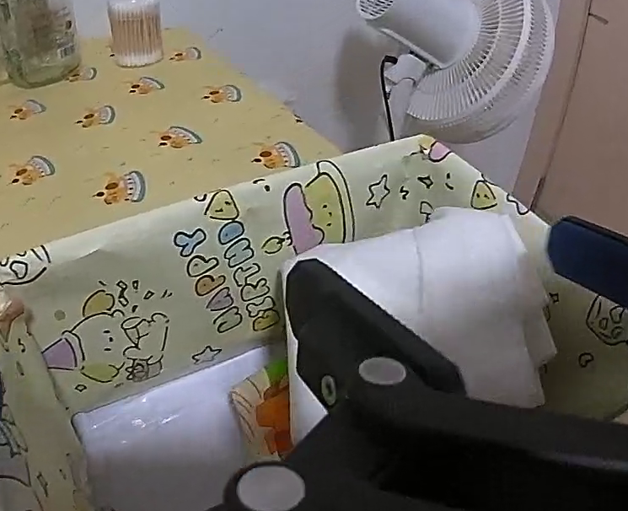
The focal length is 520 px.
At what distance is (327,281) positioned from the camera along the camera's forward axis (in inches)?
4.19

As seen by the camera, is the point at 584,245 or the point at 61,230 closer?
the point at 584,245

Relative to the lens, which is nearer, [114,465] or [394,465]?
[394,465]

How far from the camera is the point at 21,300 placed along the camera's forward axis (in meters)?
0.143

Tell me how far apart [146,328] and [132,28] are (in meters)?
0.415

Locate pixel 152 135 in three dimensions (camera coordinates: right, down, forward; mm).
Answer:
(-128, -97, 396)

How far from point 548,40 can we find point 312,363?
0.678 m

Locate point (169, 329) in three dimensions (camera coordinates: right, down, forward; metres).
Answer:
(-0.054, 0.029, 0.191)

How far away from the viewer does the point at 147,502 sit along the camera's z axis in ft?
0.585

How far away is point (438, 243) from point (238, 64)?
0.624 m

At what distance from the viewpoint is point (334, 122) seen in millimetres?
896

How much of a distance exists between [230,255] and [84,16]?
20.72 inches

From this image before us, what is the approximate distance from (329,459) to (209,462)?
14.8cm

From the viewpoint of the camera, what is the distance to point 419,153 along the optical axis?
0.223 meters

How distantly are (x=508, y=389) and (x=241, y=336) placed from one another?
11.4 cm

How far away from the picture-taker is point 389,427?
0.067 meters

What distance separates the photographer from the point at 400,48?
0.689 meters

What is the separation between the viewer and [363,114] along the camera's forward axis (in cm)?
92.2

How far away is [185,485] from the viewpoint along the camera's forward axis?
7.36 inches

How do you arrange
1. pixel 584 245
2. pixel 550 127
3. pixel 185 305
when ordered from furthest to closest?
pixel 550 127, pixel 185 305, pixel 584 245

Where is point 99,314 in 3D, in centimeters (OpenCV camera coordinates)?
(-7.4, 2.1, 17.0)

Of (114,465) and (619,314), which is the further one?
(114,465)

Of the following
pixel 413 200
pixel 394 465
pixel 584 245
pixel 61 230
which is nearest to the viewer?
pixel 394 465
